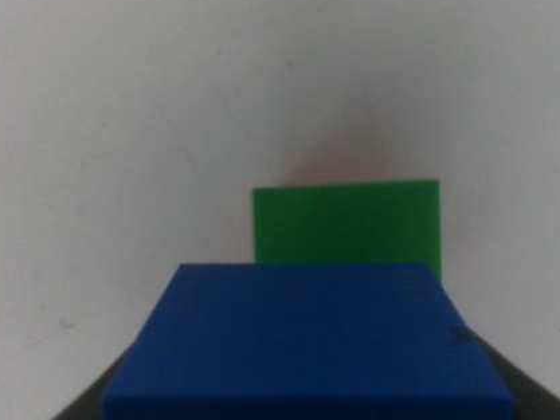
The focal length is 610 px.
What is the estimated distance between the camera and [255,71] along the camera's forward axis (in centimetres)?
25.7

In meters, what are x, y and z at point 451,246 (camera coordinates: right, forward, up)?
(0.073, 0.259, -0.015)

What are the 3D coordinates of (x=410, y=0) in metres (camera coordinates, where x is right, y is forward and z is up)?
(0.054, 0.255, 0.087)

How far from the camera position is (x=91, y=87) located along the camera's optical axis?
25.8cm

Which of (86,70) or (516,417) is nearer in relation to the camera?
(516,417)

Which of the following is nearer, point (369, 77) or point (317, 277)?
point (317, 277)

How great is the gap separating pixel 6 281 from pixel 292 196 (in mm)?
159

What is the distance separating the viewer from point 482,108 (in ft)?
0.840

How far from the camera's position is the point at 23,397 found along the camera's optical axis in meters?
0.267

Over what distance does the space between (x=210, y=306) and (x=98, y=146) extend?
15.0 centimetres

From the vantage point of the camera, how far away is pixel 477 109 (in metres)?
0.256

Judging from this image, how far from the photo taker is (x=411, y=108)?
0.257 metres

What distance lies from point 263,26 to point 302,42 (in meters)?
0.018

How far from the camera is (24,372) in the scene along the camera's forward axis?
266 mm

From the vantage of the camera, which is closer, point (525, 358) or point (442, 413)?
point (442, 413)

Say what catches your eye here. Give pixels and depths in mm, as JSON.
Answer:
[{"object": "blue cube", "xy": [310, 360], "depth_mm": 107}, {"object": "green cube", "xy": [348, 222], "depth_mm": 166}]

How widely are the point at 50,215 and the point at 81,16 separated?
8.5cm

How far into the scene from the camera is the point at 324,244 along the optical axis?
0.167 m
